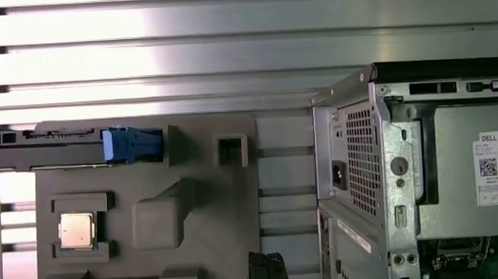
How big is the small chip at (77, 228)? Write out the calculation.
Real size ≈ 3.3 cm
Endpoints: (77, 213), (77, 248)
Size in pixels = 248 - 213 = 35 px
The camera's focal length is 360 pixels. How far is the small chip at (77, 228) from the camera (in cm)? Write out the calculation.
Distance from the camera = focal length · real size / size in pixels = 360 · 3.3 / 35 = 33.9 cm
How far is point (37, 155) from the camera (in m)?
0.20
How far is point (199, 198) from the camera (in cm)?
35.4
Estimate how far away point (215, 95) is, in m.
0.36
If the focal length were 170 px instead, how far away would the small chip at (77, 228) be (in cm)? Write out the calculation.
Distance from the camera = focal length · real size / size in pixels = 170 · 3.3 / 35 = 16.0 cm
